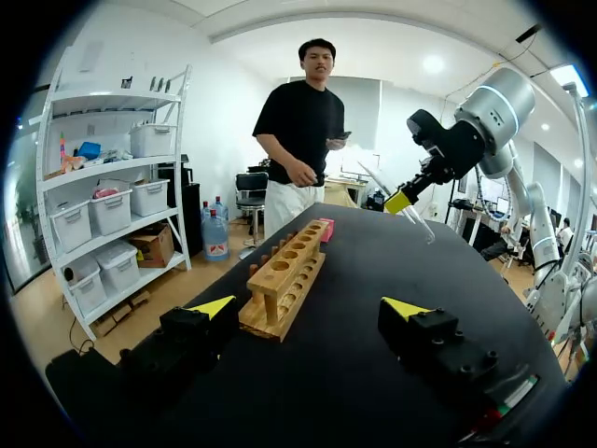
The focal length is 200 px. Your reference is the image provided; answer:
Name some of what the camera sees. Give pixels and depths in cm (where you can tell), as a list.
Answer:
- tilted tube (420, 227)
- pink block (329, 231)
- rack (284, 281): 20.1 cm

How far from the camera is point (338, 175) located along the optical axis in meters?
2.785

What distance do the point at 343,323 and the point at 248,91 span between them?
122.97 inches

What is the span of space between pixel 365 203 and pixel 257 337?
2711 mm

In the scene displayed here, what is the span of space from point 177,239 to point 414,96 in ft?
11.135

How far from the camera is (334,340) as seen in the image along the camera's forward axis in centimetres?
21.8

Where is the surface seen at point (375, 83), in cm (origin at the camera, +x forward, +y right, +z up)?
(217.3, 98.7, 210.8)

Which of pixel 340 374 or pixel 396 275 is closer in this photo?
pixel 340 374

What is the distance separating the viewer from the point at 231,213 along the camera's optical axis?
278.3 centimetres

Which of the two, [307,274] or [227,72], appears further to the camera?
[227,72]

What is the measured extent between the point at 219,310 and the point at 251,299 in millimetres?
192

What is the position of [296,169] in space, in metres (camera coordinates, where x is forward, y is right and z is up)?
(0.755, -0.046, 0.232)

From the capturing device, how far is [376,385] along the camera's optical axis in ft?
0.492

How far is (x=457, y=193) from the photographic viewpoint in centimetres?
219.4

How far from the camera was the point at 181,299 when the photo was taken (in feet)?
3.851

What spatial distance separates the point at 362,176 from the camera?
2.699m

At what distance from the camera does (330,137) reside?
944 millimetres

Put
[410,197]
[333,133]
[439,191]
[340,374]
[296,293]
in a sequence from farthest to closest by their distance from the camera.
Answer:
1. [439,191]
2. [333,133]
3. [296,293]
4. [410,197]
5. [340,374]
